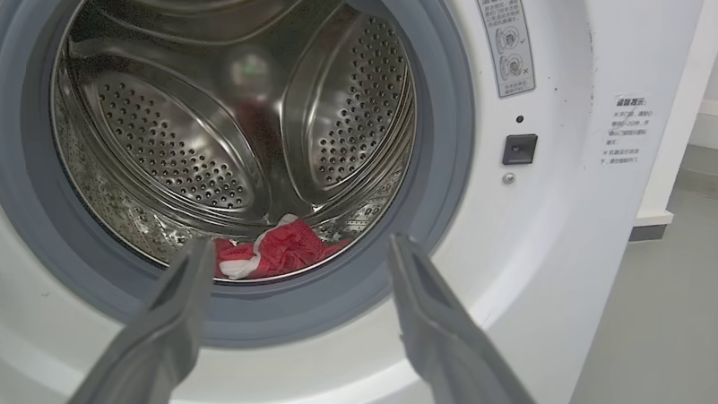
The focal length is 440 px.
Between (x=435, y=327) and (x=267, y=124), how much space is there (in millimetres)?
631

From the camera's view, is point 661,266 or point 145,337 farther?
point 661,266

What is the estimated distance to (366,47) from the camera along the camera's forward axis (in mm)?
654

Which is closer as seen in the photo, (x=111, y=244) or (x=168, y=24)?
(x=111, y=244)

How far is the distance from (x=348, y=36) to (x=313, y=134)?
15.2cm

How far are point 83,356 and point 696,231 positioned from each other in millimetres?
1377

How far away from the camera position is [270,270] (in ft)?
1.465

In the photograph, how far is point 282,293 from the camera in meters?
0.401

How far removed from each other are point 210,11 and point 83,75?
210mm

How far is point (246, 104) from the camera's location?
649 millimetres

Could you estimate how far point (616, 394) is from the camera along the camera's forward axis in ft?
2.343

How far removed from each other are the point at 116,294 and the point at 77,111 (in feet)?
1.319

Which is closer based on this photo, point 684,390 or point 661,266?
point 684,390

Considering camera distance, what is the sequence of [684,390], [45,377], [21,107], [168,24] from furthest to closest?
[684,390]
[168,24]
[45,377]
[21,107]

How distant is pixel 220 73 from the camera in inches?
24.52

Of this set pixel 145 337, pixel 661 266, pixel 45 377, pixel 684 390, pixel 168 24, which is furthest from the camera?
pixel 661 266

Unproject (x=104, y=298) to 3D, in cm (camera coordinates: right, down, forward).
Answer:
(-20.1, 7.6, 32.3)

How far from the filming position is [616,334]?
838 millimetres

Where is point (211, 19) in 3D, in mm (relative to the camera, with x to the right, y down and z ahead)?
(-200, -247, 583)

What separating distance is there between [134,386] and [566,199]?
0.327 metres

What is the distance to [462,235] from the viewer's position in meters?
0.355

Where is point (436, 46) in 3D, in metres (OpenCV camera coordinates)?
(0.047, -0.097, 0.284)

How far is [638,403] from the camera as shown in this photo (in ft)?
2.298
